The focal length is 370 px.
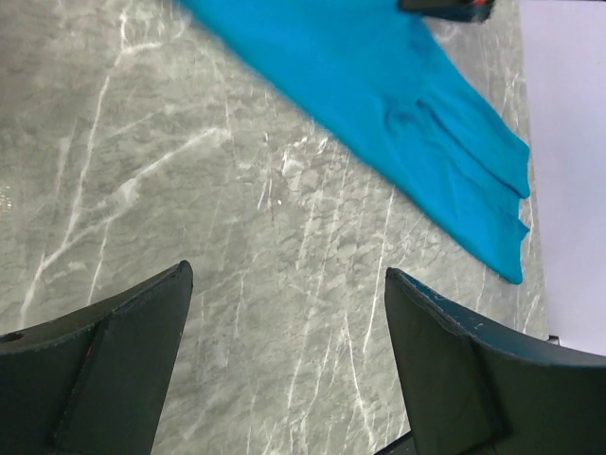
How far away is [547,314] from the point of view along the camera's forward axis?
0.687m

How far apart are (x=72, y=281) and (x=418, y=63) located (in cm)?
43.1

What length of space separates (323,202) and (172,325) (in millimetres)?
235

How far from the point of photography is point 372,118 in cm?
38.8

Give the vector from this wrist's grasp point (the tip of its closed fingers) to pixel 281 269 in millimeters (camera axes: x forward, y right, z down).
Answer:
(164, -11, 16)

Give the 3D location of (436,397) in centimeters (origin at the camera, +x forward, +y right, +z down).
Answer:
(9.1, 3.3, 4.2)

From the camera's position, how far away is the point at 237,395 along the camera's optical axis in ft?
0.921

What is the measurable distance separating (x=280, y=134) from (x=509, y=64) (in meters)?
0.548

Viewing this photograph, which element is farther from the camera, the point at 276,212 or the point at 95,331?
the point at 276,212

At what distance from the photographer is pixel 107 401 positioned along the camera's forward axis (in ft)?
0.285

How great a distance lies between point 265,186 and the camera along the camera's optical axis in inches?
12.15

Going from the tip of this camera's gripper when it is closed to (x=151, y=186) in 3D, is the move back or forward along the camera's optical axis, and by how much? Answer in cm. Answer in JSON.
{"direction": "forward", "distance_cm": 10.2}

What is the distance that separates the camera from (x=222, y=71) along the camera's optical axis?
290 mm

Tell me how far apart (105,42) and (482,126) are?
1.679 feet

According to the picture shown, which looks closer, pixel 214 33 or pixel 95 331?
pixel 95 331

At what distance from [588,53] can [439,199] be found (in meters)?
0.456

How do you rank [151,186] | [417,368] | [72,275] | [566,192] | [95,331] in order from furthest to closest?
[566,192], [151,186], [72,275], [417,368], [95,331]

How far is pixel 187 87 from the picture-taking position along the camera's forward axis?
27.1cm

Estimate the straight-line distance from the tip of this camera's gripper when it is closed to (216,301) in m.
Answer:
0.143

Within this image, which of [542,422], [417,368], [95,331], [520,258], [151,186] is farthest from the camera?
[520,258]

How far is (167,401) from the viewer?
0.248m

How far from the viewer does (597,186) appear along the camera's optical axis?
632mm

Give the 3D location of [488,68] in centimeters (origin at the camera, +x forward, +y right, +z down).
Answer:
(59.2, 30.1, -26.0)

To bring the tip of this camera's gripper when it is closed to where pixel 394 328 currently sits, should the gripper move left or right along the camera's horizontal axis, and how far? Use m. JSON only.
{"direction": "right", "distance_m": 0.039}

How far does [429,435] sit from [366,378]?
0.957ft

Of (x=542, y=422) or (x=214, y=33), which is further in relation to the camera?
(x=214, y=33)

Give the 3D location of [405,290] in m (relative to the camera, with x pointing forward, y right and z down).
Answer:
(0.119, 0.033, 0.019)
